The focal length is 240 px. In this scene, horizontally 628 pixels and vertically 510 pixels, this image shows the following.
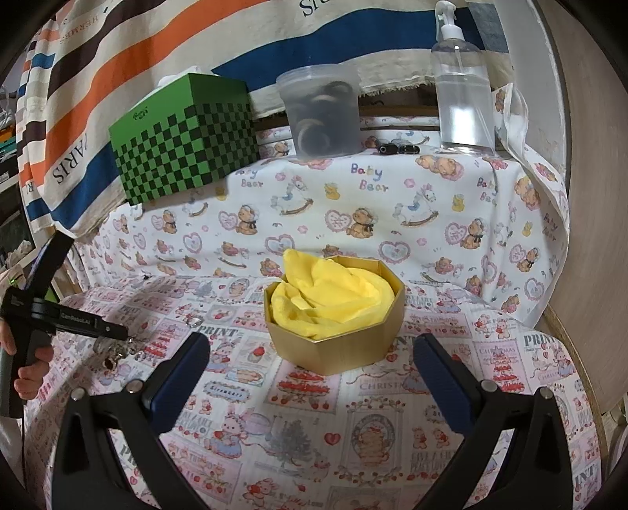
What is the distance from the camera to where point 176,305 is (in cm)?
28.0

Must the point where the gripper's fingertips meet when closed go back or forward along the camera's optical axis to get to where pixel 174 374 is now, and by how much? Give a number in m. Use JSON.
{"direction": "back", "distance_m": 0.061}

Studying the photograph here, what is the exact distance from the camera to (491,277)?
0.210 m

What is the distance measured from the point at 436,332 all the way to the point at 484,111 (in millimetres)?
246

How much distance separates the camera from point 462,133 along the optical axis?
20.7cm

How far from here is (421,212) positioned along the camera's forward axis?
21.5 cm

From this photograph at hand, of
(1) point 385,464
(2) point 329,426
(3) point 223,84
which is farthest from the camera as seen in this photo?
(3) point 223,84

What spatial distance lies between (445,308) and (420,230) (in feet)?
0.280

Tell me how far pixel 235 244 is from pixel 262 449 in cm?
23.2

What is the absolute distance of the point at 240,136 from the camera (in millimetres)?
274

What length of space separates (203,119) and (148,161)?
0.096 m

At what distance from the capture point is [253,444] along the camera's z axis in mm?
126

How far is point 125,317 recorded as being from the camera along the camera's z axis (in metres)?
0.261

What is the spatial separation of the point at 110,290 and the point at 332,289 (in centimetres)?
44.4

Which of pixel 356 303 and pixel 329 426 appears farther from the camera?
pixel 356 303

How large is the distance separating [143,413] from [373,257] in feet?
0.832

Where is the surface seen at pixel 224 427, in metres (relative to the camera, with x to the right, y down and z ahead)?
(-0.064, 0.118, 0.137)

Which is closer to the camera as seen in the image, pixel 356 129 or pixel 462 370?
pixel 462 370

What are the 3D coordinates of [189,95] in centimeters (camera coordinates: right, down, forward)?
(-12.6, -17.3, 17.6)

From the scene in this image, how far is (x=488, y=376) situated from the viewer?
0.467 ft

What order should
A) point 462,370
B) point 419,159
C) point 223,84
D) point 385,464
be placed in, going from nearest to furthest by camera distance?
point 462,370 < point 385,464 < point 419,159 < point 223,84

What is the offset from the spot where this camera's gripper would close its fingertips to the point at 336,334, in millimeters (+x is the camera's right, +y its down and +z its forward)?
(15, 11, 30)

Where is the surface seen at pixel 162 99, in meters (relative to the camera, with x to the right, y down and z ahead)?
(-0.165, -0.183, 0.178)

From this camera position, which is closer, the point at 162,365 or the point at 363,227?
the point at 162,365

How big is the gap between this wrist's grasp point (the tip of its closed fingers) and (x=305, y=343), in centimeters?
3.7

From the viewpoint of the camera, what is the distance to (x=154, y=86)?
0.844 ft

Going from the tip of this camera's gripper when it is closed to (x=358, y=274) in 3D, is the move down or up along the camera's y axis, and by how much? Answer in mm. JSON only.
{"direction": "up", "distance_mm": 27}
